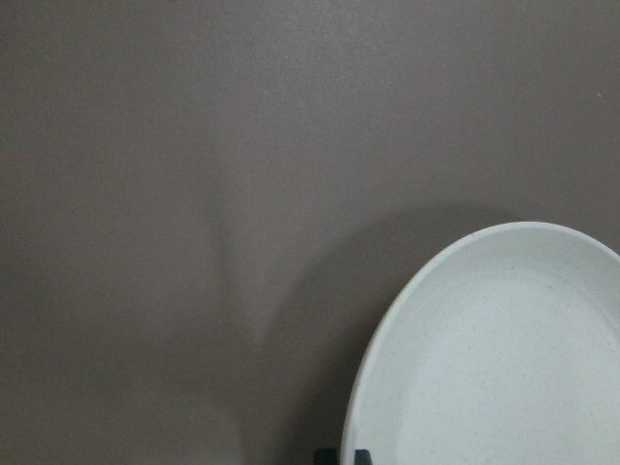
With the point at [236, 227] as zero, what's the depth of the point at [488, 294] (m)? Answer: 0.028m
Camera distance of the point at [590, 442] (m)? Answer: 0.214m
From this vantage point, how far off is the point at [11, 395] (m)? Answer: 0.142m
camera-to-point at [285, 97] minus camera-to-point at [130, 344] (m)? Answer: 0.028m
